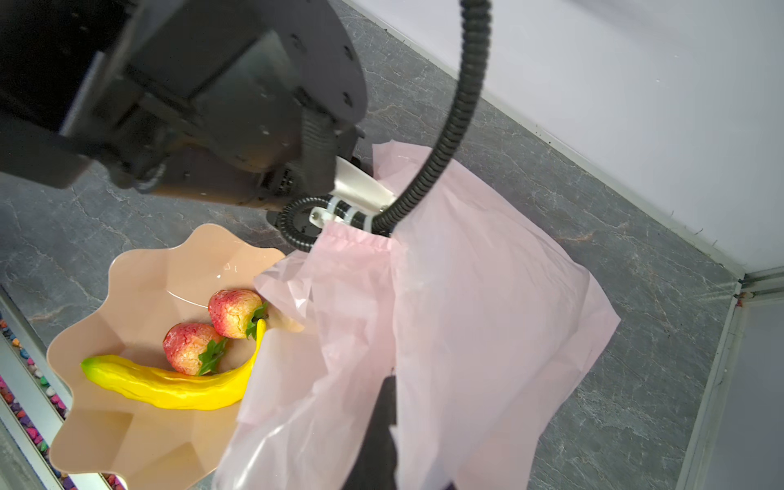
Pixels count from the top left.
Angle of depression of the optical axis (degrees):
70°
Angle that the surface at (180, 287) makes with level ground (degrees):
44°
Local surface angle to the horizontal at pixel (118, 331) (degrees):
49°
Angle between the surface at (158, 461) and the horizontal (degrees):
67°
